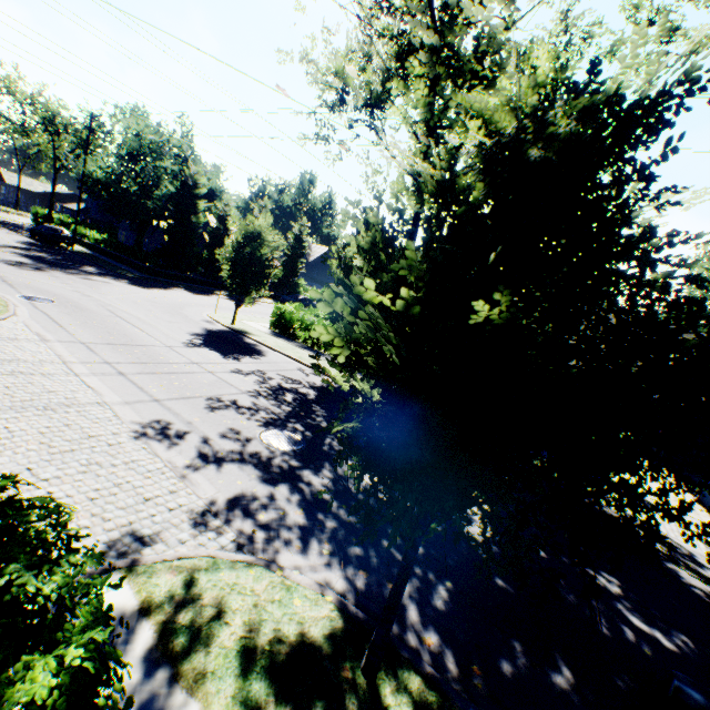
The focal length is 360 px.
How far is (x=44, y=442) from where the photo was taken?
6023 mm

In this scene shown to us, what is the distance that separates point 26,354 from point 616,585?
14.5 m

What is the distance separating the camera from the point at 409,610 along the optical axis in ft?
16.3

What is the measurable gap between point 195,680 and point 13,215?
74956 millimetres

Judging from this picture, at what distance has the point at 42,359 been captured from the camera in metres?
9.12

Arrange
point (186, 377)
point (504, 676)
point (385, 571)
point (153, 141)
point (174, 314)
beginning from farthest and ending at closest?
point (153, 141)
point (174, 314)
point (186, 377)
point (385, 571)
point (504, 676)

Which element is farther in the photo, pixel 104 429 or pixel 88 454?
pixel 104 429

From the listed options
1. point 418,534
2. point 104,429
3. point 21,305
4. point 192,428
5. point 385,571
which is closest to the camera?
point 418,534

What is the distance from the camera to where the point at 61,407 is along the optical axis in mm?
7188

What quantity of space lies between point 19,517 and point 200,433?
5.59 m

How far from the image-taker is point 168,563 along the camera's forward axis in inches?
175

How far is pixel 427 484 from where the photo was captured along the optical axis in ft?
9.82

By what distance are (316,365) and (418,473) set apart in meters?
1.71

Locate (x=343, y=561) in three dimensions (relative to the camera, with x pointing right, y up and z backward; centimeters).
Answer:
(-18, -318, -545)

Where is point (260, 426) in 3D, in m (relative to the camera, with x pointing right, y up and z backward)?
(-2.43, -1.83, -9.09)

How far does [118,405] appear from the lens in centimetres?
801

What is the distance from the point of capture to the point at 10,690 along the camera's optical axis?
1744 mm

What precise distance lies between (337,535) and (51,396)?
261 inches

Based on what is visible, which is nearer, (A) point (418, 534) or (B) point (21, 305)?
(A) point (418, 534)

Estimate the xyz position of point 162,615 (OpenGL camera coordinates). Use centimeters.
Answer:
(-208, -281, -383)

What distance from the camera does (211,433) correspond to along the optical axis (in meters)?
8.04

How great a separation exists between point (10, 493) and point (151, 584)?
101 inches
